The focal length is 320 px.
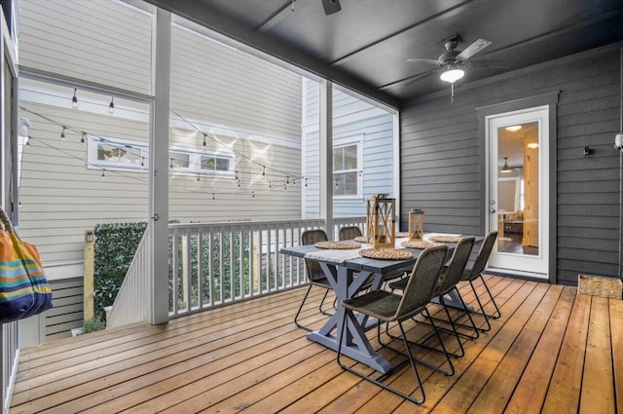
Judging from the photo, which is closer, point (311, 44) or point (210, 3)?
point (210, 3)

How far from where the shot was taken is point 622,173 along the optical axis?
3.79 m

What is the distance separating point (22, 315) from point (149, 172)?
1.89 metres

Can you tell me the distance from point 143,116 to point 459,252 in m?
3.39

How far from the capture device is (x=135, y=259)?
306 centimetres

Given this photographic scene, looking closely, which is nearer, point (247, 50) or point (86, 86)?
point (86, 86)

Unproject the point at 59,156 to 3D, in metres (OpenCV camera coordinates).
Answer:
(-2.61, -0.52, 3.30)

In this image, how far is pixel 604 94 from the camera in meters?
3.91

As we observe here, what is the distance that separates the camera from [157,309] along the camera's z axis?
287 cm

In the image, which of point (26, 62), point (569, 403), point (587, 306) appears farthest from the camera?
point (587, 306)

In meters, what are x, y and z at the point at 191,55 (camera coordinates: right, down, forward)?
(-1.59, -2.00, 4.21)

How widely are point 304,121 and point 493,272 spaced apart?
447 centimetres

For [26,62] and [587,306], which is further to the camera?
[587,306]

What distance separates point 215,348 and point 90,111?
2.77 metres

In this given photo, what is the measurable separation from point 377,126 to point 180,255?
428 centimetres

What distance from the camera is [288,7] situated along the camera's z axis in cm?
304

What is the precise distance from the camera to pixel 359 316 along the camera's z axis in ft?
8.79

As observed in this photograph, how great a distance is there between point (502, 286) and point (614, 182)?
180cm

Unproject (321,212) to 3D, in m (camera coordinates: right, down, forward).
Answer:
(0.14, 0.08, 4.43)

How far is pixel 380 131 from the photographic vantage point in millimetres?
6184

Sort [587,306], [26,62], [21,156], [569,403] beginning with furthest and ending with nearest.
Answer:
1. [587,306]
2. [21,156]
3. [26,62]
4. [569,403]

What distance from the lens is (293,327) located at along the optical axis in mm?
2855

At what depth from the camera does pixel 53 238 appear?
3.13 m
